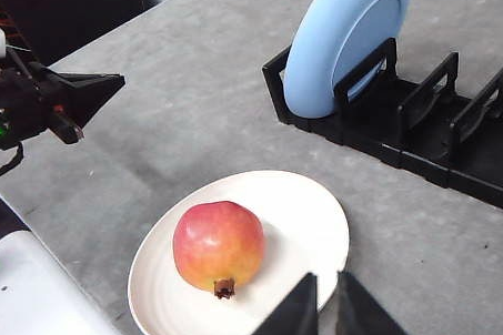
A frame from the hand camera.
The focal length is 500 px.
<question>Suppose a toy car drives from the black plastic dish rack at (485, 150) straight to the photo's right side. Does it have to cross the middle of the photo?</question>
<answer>no</answer>
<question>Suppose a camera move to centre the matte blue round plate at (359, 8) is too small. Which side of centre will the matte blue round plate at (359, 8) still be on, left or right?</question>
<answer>right</answer>
